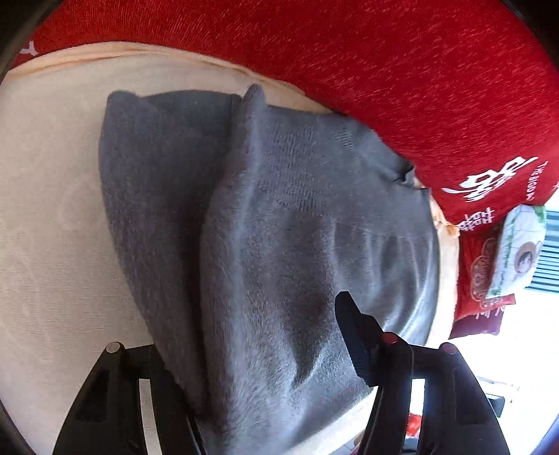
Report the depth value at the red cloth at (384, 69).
Its depth is about 12.8 cm.

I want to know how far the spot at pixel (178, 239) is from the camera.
Close to 9.4 cm.

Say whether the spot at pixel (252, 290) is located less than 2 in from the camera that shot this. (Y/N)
N.

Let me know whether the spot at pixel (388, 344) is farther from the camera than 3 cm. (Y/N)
Y.

